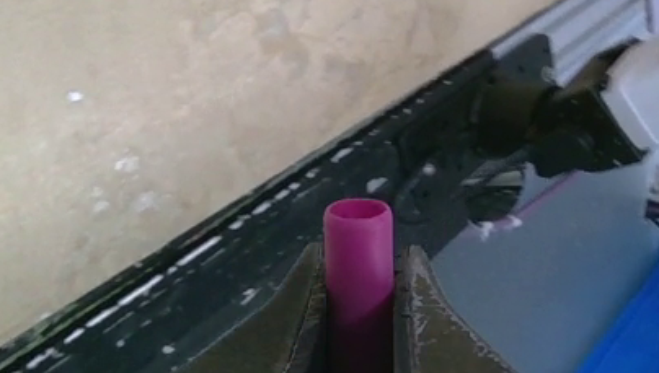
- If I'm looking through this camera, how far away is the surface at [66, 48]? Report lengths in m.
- 0.353 m.
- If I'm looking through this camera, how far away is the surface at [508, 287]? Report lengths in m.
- 0.641 m.
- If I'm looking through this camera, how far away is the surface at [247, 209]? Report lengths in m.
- 0.442 m.
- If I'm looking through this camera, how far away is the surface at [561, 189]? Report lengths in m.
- 0.670 m.
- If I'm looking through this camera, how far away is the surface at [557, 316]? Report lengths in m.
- 0.710 m.
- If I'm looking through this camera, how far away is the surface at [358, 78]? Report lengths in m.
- 0.480 m.
